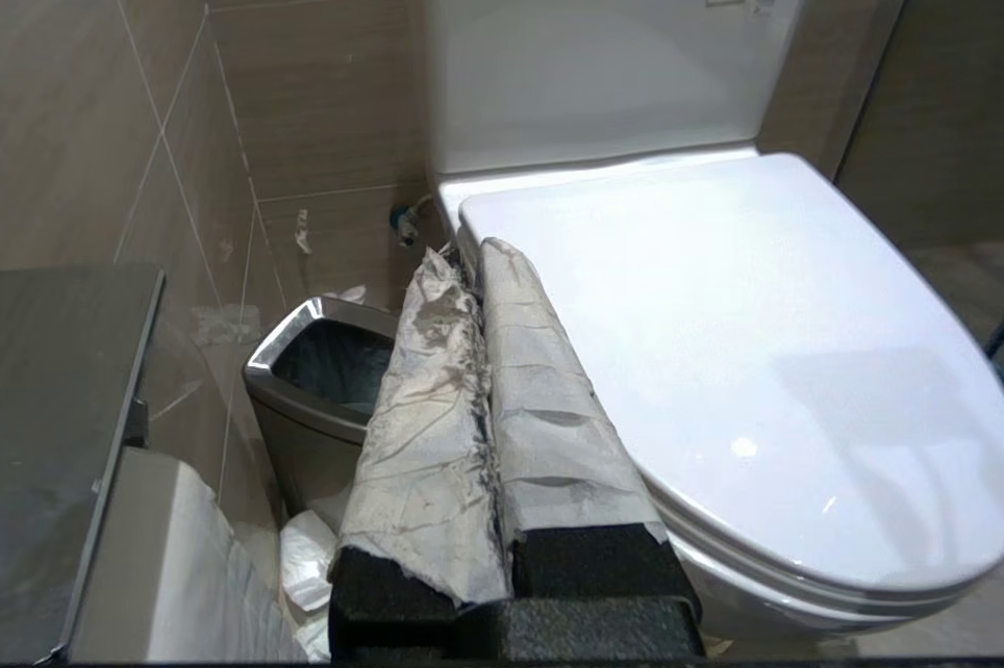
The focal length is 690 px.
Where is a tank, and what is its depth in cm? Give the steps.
Location: (606, 27)
Endpoints: (421, 50), (785, 50)
Size in pixels = 785 − 421 = 364 px
Physical size ≈ 39.8 cm
Depth = focal length × physical size ÷ size in pixels = 690 × 39.8 ÷ 364 = 75.4 cm
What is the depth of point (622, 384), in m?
0.558
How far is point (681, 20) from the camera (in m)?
0.723
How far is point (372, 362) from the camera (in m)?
0.898
